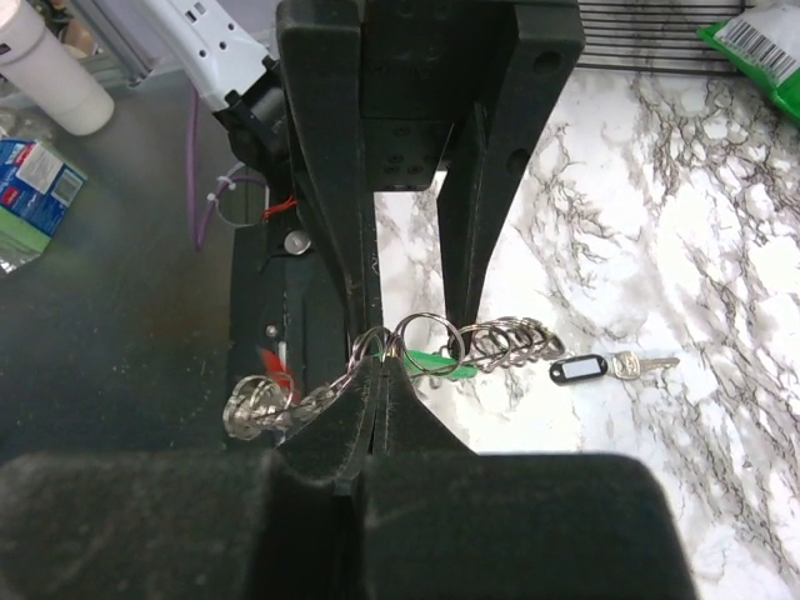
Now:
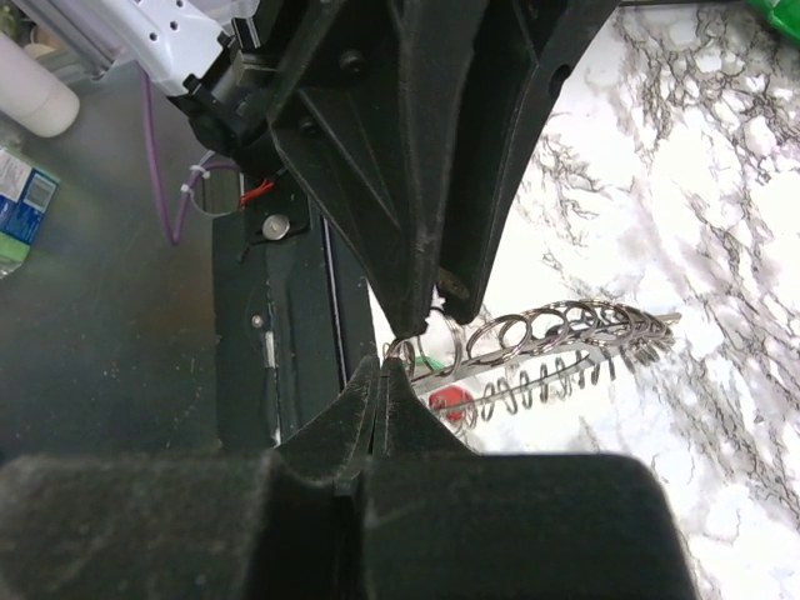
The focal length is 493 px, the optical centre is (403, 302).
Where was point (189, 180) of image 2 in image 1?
[216, 190]
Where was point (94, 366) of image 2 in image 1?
[103, 361]
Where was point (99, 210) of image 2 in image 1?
[123, 210]
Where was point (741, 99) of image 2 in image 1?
[744, 166]
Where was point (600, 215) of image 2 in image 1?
[608, 260]
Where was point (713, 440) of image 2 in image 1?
[703, 481]
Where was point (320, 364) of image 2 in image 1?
[330, 377]
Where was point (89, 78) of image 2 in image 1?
[126, 83]
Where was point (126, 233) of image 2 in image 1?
[148, 234]
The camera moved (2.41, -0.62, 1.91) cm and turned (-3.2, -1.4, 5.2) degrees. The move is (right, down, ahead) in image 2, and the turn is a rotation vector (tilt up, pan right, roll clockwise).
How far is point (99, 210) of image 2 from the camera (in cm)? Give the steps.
In image 1: (123, 210)
Lens distortion: small
With the camera's turn undone = (123, 210) rotated by (3.2, 1.4, -5.2) degrees = (128, 208)
Parallax in x = 128 - 99 = 29 px
Pixels from centre = 128 - 403 = -275 px
Depth = (focal length * move right - pixels from centre * move ahead) / parallax = (493 * 2.41 - (-275) * 1.91) / 29 = (1188.13 - (-525.25)) / 29 = 1713.38 / 29 = 59.1 cm
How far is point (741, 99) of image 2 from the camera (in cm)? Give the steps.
In image 1: (744, 166)
Lens distortion: small
With the camera's turn undone = (744, 166) rotated by (3.2, 1.4, -5.2) degrees = (753, 101)
Parallax in x = 753 - 741 = 12 px
Pixels from centre = 753 - 403 = 350 px
Depth = (focal length * move right - pixels from centre * move ahead) / parallax = (493 * 2.41 - 350 * 1.91) / 12 = (1188.13 - 668.5) / 12 = 519.63 / 12 = 43.3 cm
